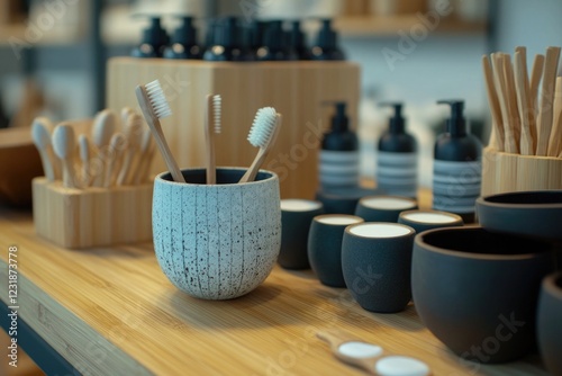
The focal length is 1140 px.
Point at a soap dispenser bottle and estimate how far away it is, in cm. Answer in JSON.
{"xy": [456, 166], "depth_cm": 120.0}
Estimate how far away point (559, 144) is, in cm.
104.3
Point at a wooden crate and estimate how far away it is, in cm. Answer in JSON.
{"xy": [243, 107], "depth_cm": 132.4}
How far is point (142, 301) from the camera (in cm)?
107.7
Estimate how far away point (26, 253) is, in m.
1.238
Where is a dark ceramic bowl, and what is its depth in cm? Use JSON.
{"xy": [480, 291], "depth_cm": 88.8}
